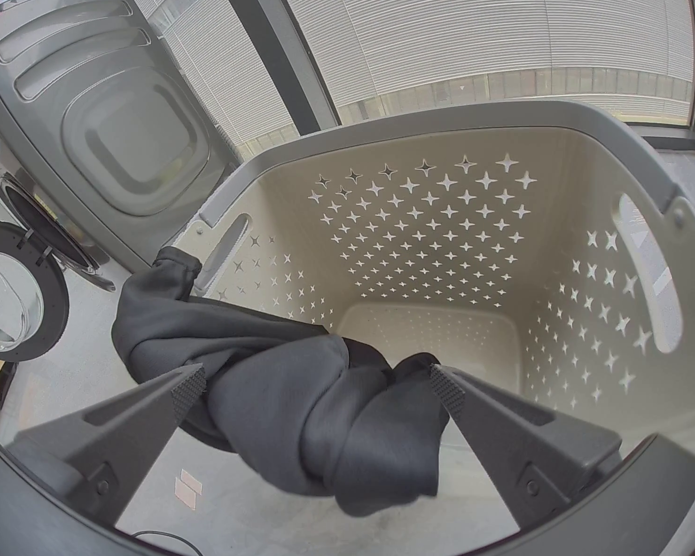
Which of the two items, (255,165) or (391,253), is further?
(391,253)

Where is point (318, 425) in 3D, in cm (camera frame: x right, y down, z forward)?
(-1.2, 6.9, 10.6)

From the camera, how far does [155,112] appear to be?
30.2 centimetres

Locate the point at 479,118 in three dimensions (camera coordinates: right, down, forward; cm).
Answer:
(11.9, -13.2, 17.3)

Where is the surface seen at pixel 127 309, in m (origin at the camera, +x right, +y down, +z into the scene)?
(-0.163, 0.030, 0.140)

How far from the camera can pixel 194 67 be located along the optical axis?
493 millimetres

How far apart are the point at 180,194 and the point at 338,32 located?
559 mm

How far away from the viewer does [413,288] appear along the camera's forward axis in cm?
42.7

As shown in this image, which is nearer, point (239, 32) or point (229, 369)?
point (229, 369)

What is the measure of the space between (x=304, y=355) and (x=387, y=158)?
0.203 meters

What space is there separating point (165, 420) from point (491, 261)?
1.172 ft

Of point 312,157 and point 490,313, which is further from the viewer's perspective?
point 490,313

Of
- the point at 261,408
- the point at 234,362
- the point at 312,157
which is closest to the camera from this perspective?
the point at 261,408

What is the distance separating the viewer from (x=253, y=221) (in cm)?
27.9

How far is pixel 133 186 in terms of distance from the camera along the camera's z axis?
0.291m

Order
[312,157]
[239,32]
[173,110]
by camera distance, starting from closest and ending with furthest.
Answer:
[312,157], [173,110], [239,32]

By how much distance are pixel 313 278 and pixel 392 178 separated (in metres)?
0.207

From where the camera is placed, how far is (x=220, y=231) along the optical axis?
0.241m

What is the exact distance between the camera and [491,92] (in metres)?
0.511

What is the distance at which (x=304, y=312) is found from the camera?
0.393 m

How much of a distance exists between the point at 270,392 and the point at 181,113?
0.549 metres

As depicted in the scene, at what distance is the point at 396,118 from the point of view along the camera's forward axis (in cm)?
19.7

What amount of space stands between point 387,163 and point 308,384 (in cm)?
21.8
